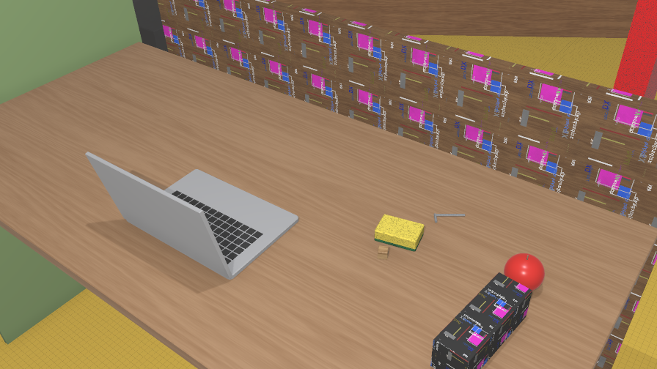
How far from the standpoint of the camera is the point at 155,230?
125.4cm

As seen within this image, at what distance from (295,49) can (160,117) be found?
44.7 centimetres

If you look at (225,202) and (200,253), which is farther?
(225,202)

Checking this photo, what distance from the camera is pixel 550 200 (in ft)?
4.387

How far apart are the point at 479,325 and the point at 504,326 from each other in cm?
4.7

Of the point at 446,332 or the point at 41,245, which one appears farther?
the point at 41,245

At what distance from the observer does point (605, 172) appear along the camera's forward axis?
139.9 cm

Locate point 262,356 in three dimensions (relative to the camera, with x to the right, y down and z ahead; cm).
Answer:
(-11.2, 29.4, 103.8)

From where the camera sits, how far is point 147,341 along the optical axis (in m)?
2.075

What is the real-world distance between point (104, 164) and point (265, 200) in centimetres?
35.6

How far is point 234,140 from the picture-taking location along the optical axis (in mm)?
1571

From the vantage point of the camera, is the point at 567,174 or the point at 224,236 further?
the point at 567,174

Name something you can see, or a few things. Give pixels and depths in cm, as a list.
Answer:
- block (383,252): 119.9 cm
- box (482,325): 98.5 cm
- sponge (399,232): 122.9 cm
- laptop (188,225): 110.7 cm

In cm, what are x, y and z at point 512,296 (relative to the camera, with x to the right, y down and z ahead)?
(31.2, 19.0, 103.1)

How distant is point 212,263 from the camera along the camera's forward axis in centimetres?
117.5

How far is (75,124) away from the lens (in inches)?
65.47

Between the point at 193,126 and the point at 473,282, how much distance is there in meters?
0.869

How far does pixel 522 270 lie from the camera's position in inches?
43.02
